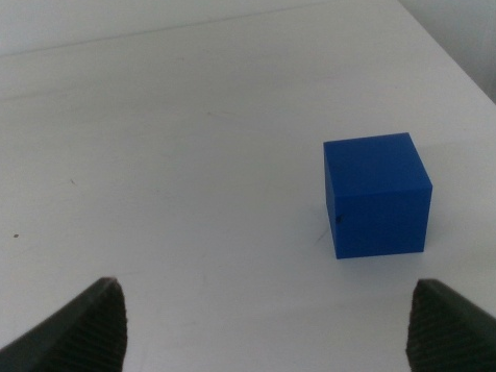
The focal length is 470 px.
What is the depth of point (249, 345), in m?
0.246
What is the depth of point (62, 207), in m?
0.357
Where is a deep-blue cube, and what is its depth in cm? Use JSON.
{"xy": [379, 188], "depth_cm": 24.8}
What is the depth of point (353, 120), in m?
0.392
